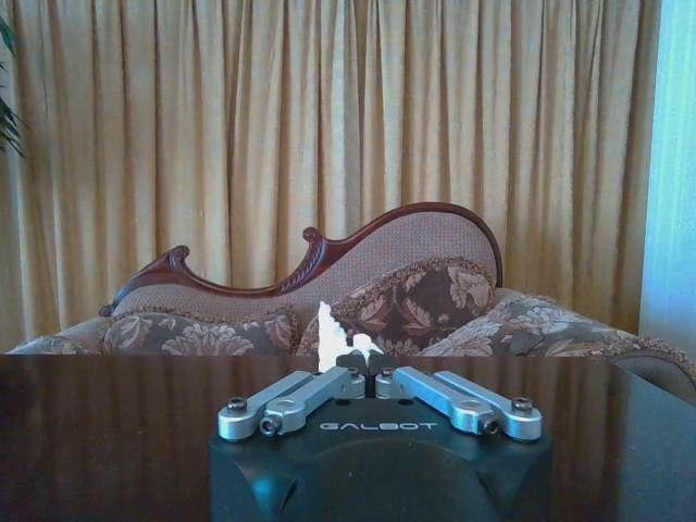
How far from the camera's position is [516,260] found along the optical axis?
239.1cm

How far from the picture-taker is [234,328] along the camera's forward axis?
5.262ft

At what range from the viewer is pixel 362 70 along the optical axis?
2.284m

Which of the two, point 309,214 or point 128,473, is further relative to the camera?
point 309,214

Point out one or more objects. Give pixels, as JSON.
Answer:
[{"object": "white scrap", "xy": [330, 326]}]

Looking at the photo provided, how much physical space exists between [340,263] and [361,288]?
224 millimetres

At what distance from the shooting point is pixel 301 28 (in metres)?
2.234

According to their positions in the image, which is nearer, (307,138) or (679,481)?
(679,481)

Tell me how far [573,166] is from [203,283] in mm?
2010

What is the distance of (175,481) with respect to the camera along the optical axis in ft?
1.107

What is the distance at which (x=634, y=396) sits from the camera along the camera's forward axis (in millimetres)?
493

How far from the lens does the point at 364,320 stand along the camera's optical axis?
5.069ft

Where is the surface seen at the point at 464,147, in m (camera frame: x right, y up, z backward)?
(0.665, 0.639, -2.330)

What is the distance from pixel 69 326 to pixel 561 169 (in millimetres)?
2839

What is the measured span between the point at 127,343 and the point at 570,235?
221.0 cm

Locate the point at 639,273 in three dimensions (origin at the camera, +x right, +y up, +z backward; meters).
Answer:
(1.691, -0.055, -2.410)

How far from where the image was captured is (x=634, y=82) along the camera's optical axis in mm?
2292
